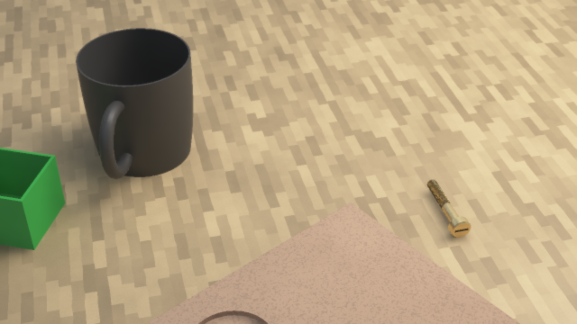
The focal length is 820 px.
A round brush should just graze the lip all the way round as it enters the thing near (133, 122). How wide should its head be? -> 8.1 cm
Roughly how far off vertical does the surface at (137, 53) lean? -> 1°
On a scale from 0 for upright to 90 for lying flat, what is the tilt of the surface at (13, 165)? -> 0°
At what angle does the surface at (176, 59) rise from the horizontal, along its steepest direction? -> 89°
